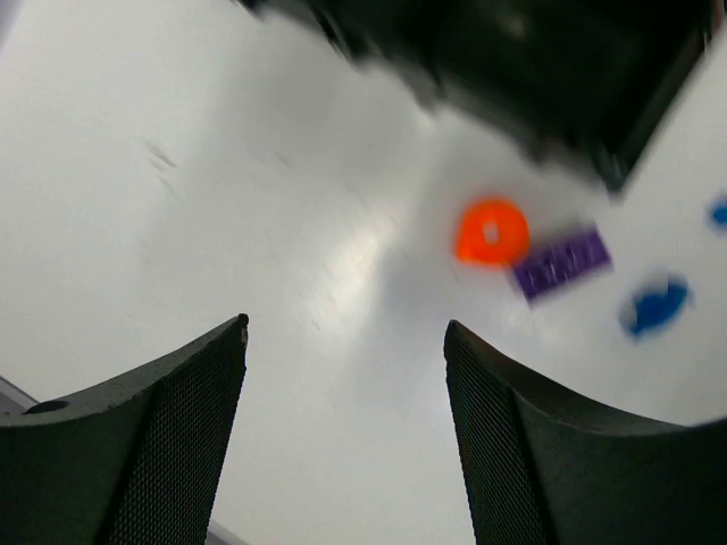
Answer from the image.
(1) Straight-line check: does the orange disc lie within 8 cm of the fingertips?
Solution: no
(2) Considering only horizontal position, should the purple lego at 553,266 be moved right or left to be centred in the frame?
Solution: left
